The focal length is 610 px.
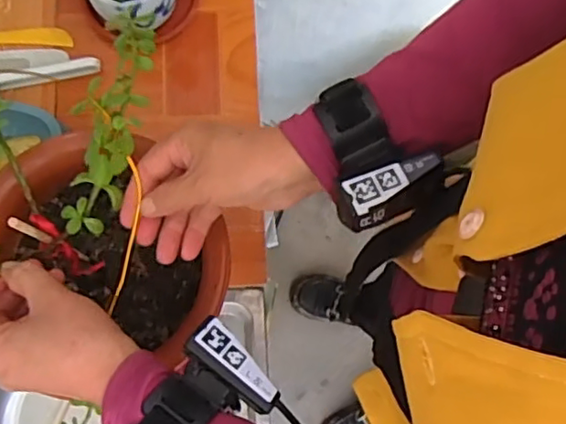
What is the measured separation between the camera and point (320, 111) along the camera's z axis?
394 millimetres

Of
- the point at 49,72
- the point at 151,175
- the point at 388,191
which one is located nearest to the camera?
the point at 388,191

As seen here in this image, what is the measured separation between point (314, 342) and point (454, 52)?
1.030 meters

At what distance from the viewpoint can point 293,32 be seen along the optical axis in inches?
40.37

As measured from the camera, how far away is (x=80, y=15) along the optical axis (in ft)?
2.199

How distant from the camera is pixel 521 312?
22.2cm

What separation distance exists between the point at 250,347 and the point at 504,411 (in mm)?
434

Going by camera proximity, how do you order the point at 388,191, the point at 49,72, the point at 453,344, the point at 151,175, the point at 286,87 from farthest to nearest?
the point at 286,87
the point at 49,72
the point at 151,175
the point at 388,191
the point at 453,344

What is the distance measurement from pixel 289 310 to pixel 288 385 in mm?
165

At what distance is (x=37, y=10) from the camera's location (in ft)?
2.201

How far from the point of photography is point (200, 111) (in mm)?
659

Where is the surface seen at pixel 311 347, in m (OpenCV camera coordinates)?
(0.062, 0.299, 1.316)

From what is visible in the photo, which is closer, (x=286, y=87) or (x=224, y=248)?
(x=224, y=248)

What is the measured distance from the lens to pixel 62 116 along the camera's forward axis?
66.8cm

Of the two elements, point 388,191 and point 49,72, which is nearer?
point 388,191

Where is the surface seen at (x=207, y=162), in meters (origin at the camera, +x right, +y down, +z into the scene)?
(-0.050, -0.032, 0.400)

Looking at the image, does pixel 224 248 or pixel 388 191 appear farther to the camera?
pixel 224 248

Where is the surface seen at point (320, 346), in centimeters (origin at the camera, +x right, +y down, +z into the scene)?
(8.3, 29.8, 132.2)

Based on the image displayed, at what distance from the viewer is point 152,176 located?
43.3 centimetres

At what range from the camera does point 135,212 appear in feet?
1.441

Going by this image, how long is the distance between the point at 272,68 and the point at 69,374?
0.892 m

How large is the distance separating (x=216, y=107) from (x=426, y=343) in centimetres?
47.4

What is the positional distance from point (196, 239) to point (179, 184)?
4.9cm
